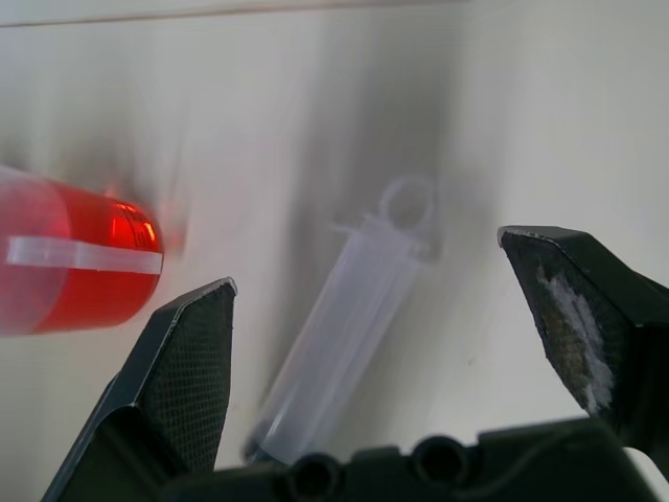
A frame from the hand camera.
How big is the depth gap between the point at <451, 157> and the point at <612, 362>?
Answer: It's 4.4 inches farther away.
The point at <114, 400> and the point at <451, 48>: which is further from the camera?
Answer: The farther one is the point at <451, 48>.
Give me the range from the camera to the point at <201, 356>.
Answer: Depth: 3.1 inches.
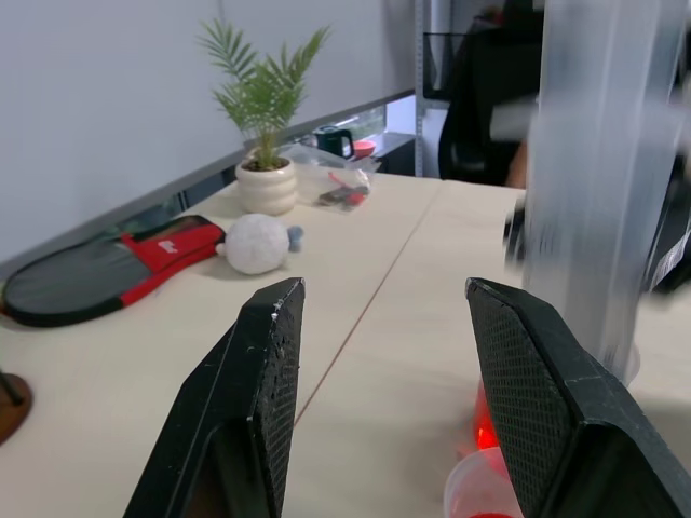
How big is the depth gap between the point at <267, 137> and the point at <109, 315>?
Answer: It's 7.2 inches farther away.
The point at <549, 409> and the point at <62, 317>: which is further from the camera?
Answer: The farther one is the point at <62, 317>.
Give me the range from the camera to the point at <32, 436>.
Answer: Depth: 13.2 inches.
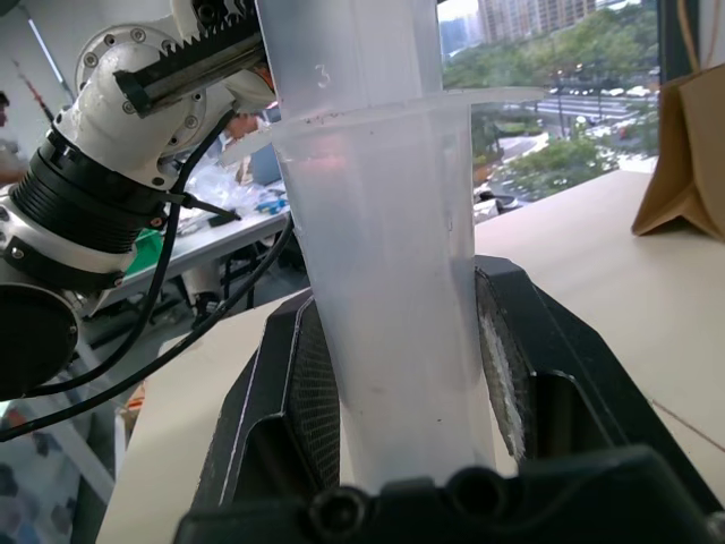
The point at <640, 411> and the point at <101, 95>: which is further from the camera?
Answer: The farther one is the point at <101, 95>.
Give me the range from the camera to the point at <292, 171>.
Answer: Depth: 3.1 inches.
